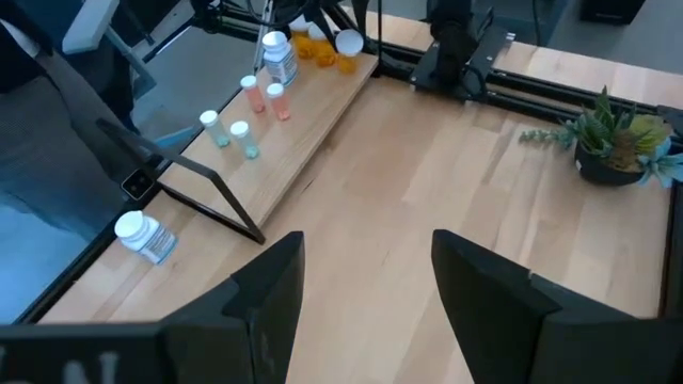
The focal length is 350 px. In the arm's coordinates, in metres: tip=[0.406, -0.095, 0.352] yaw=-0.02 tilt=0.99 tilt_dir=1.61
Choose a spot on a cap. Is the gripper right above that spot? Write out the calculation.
Cap: at (240, 127)
Going straight down, the gripper lands: below the image
Error right in the image ≈ -0.179 m
Error up in the image ≈ 0.315 m
Image right, in the arm's axes = (cos(yaw), sin(yaw)) = (cos(-0.02), sin(-0.02)) = (1.000, -0.020)
Image up, in the arm's axes = (-sin(yaw), cos(yaw)) = (0.020, 1.000)
Move = error right × image right + error up × image up = -0.179 × (1.000, -0.020) + 0.315 × (0.020, 1.000) = (-0.173, 0.319) m
Goal = tip + move = (0.406, -0.095) + (-0.173, 0.319) = (0.233, 0.224) m
Distance to move = √((-0.173)² + 0.319²) = 0.363 m
Lined up (within 0.02 m)? 0.363 ≥ 0.02, so no
